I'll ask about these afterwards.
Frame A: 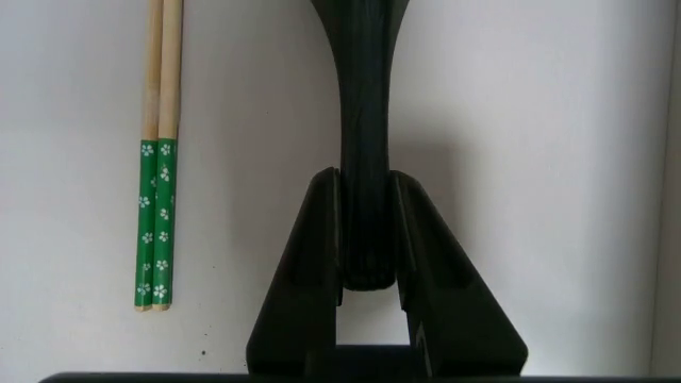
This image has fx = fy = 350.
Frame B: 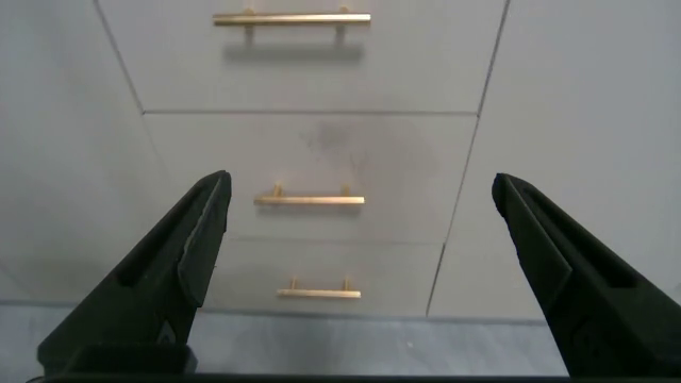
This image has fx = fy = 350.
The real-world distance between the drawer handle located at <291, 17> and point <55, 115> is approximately 13.1 in.
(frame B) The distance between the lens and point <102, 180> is 19.8 in.
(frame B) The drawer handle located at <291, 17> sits 12.6 in from the camera.
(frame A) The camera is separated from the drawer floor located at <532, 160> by 6.2 in.
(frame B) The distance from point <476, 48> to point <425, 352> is 23.9 in.
